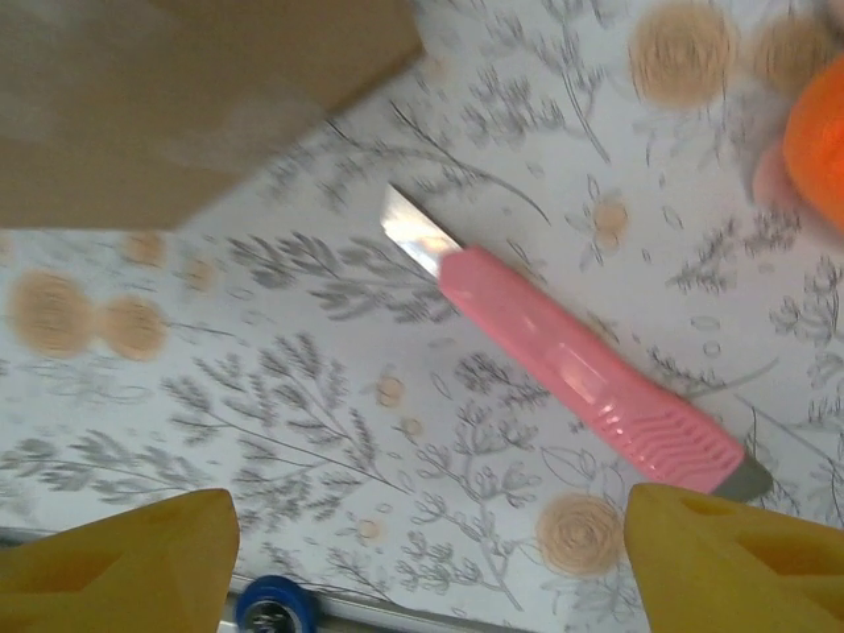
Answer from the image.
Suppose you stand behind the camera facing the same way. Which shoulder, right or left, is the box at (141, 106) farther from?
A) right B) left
A)
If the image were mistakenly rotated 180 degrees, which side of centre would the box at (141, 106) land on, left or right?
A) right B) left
A)
